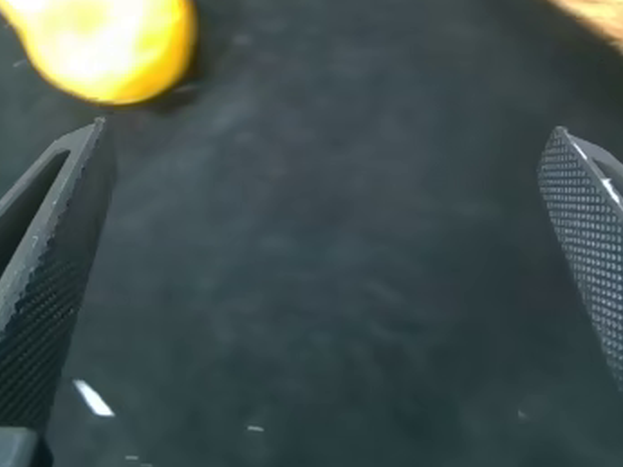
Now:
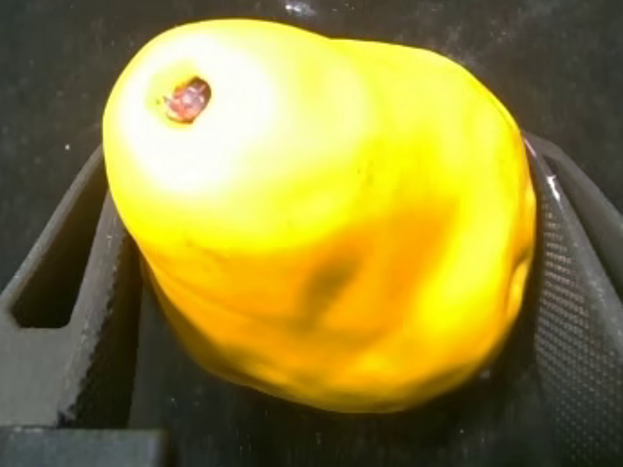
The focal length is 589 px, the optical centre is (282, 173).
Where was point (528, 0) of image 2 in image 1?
out of view
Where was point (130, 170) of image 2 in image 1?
out of view
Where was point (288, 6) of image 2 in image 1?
out of view
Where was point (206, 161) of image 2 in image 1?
out of view
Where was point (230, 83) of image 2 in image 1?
out of view
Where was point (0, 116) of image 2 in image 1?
out of view
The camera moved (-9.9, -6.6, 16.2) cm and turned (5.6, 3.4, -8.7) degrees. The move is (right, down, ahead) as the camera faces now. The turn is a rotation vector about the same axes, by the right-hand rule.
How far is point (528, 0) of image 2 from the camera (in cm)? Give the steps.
Same point in image 1: out of view, so can't triangulate
Depth ≈ 15.3 cm
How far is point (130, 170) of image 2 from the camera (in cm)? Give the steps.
Same point in image 1: out of view, so can't triangulate
Depth ≈ 7.4 cm
